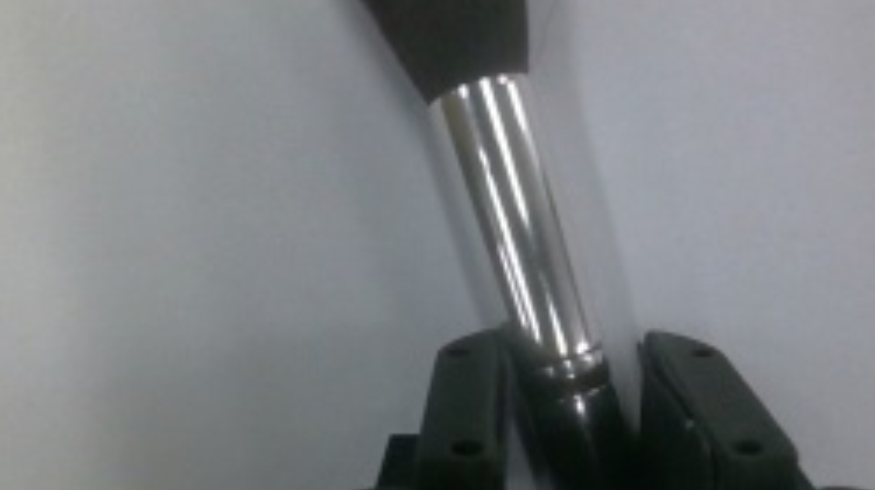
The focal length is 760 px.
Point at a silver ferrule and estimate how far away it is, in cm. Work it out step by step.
Location: (477, 113)
Endpoints: (474, 81), (555, 378)
Size in pixels = √((555 − 474)² + (378 − 81)²) = 308 px
Physical size ≈ 3.5 cm
Depth = focal length × physical size / size in pixels = 760 × 3.5 / 308 = 8.6 cm
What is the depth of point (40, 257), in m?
0.111
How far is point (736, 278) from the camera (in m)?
0.106
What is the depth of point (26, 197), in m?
0.110
